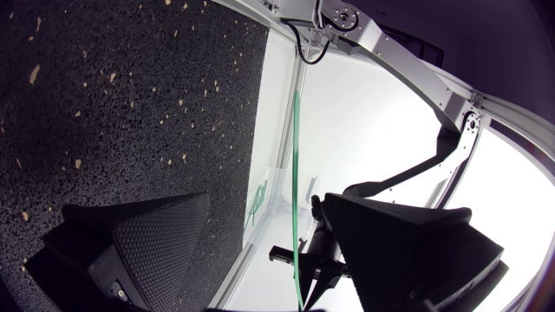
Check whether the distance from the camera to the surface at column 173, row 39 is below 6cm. No
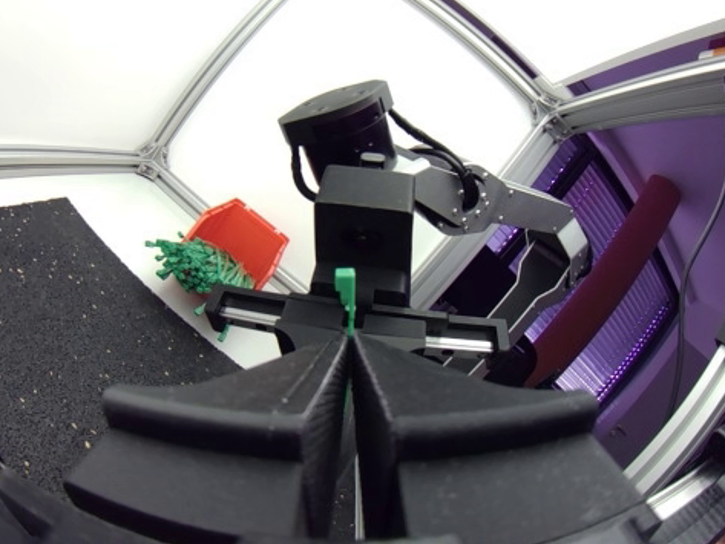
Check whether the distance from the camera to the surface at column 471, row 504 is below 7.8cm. Yes
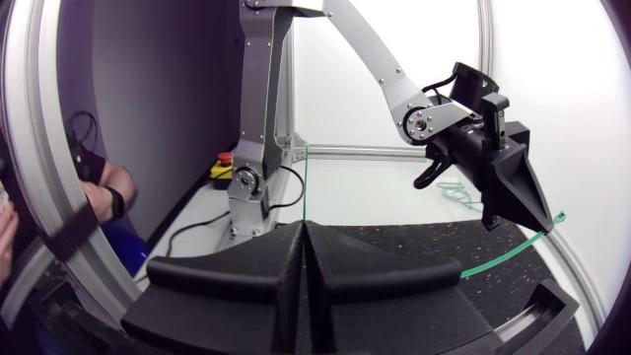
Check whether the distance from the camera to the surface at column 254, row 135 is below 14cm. No
